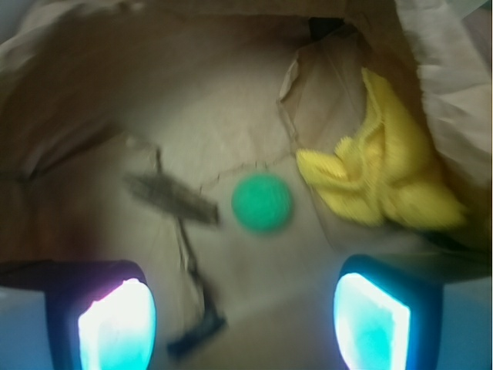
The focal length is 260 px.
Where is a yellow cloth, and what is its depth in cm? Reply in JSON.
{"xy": [385, 173], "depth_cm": 13.9}
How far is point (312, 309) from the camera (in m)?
0.182
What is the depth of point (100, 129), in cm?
18.0
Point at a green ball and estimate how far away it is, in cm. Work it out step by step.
Location: (262, 202)
Opposite edges: (234, 212), (291, 194)
Span in pixels = √((291 − 234)² + (212 − 194)²) = 60 px
True span ≈ 4.2 cm
Distance from the camera = focal length × true span ÷ span in pixels = 260 × 4.2 ÷ 60 = 18.2 cm
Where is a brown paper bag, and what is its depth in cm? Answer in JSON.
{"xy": [193, 46], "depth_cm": 16.6}
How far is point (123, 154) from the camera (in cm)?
18.5
